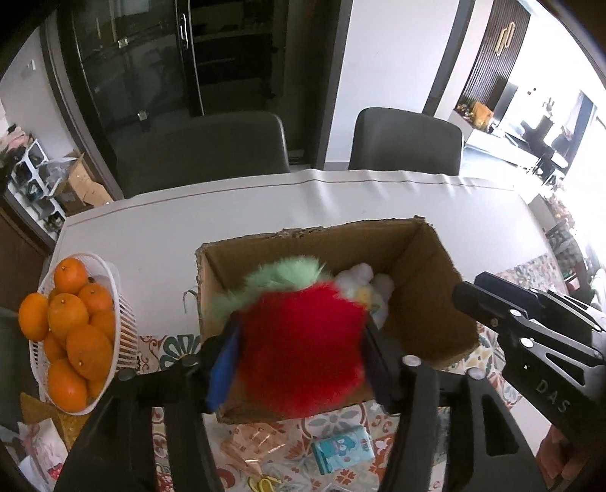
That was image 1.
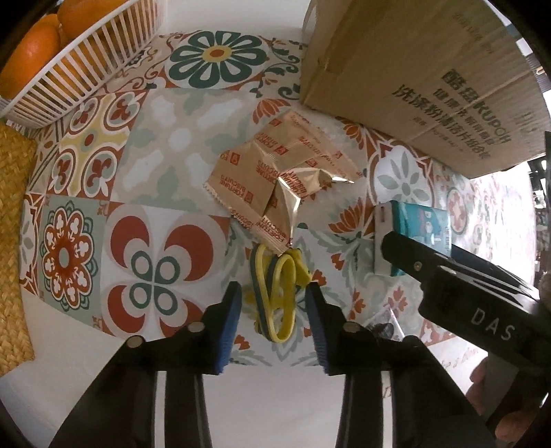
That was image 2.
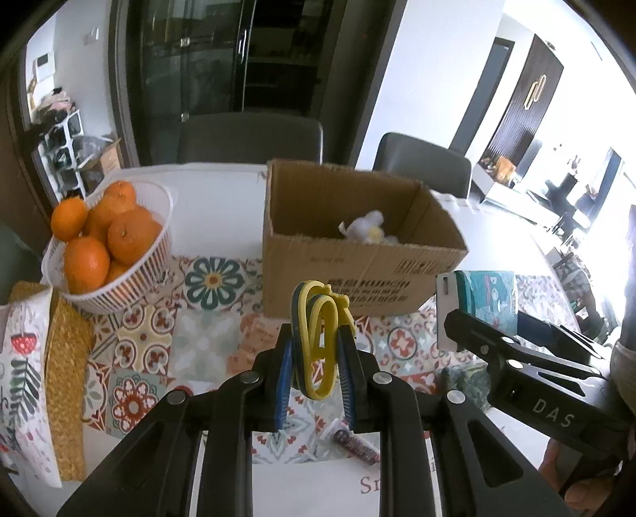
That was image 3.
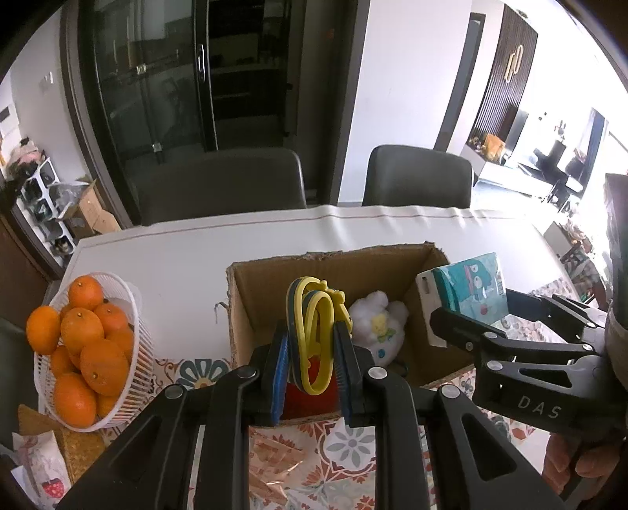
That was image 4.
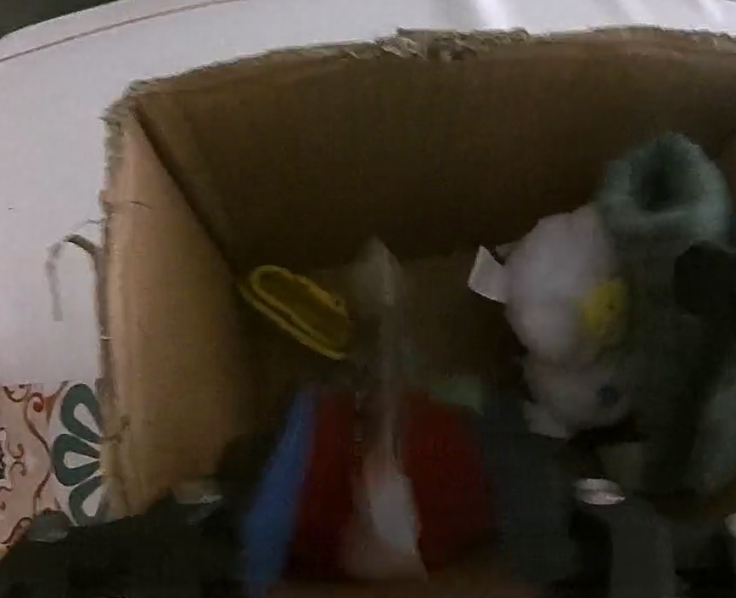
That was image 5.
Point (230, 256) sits 8 inches from the camera.
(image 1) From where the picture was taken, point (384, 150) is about 19 inches away.
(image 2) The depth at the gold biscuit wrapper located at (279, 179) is 4 inches.
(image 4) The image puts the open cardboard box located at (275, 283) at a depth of 10 inches.
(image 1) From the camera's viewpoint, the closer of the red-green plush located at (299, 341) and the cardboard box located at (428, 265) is the red-green plush.
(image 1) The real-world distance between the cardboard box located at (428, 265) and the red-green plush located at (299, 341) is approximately 8 inches.
